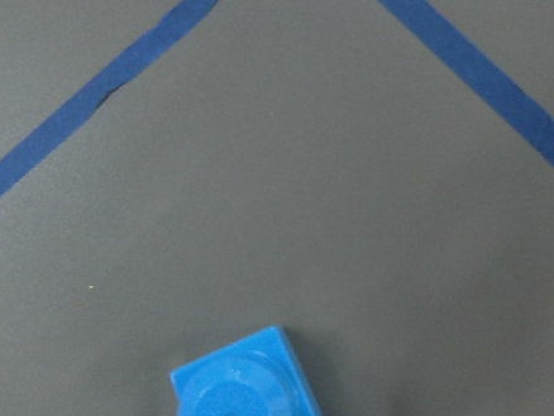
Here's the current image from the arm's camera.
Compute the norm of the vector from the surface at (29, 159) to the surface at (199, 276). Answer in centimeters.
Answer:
~7.1cm.
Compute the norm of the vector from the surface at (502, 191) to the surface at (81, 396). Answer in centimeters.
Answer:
~14.2cm.
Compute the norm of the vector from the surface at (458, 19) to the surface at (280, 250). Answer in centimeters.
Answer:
~9.1cm.
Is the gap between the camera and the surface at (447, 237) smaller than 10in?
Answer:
Yep.
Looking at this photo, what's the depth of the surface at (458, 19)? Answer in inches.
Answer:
~7.4in.
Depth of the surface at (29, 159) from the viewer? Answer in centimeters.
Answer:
~19.3cm.
